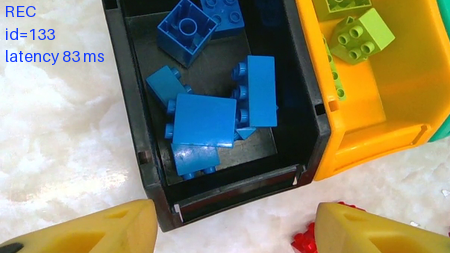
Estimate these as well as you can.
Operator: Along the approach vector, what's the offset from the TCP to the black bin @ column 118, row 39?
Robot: ~9.6cm
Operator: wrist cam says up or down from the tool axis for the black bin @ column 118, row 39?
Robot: up
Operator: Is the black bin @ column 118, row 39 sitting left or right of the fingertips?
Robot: left
